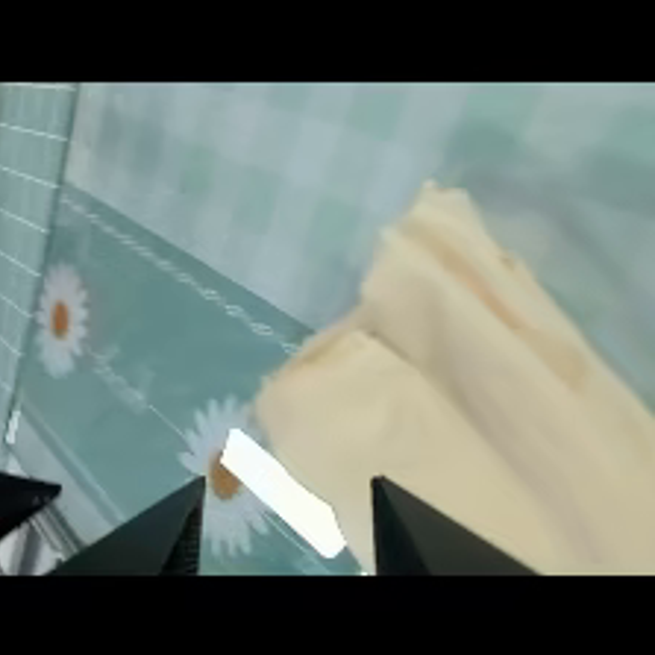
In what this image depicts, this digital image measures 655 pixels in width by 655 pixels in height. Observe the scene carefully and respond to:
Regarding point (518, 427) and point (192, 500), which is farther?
point (518, 427)

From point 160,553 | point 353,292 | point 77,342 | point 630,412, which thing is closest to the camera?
point 160,553

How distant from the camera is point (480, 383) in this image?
1.089 feet

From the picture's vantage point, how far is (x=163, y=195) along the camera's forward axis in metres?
0.547

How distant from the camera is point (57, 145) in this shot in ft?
2.257

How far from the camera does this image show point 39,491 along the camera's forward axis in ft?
2.195

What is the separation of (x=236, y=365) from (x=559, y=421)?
24.6 centimetres

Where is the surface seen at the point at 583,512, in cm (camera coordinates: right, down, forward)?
(11.3, 8.2, 30.2)

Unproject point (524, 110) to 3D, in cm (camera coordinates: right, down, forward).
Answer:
(8.8, -9.8, 31.7)

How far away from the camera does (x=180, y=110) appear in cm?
52.4

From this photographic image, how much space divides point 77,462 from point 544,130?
558mm

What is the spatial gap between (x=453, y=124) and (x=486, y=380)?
0.127 m

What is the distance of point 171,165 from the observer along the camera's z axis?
0.537m

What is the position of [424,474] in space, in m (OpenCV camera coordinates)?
(0.051, 0.077, 0.353)

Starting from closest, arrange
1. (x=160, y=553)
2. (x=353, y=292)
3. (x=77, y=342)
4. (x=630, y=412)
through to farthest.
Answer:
(x=160, y=553) → (x=630, y=412) → (x=353, y=292) → (x=77, y=342)

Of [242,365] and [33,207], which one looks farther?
[33,207]

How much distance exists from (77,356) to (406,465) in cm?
43.4

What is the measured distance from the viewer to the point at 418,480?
1.166 feet

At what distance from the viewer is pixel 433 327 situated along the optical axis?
13.81 inches

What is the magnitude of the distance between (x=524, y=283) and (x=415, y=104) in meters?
0.113

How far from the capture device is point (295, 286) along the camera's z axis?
437mm

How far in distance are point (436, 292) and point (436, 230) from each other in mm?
32
